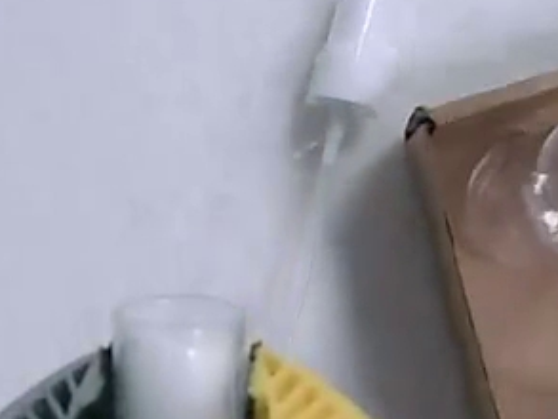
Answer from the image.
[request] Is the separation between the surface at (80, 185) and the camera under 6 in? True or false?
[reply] false
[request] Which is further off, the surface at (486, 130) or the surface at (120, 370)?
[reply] the surface at (486, 130)
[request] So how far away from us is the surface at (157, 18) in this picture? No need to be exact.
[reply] about 12 in
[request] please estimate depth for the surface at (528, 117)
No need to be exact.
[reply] about 11 in
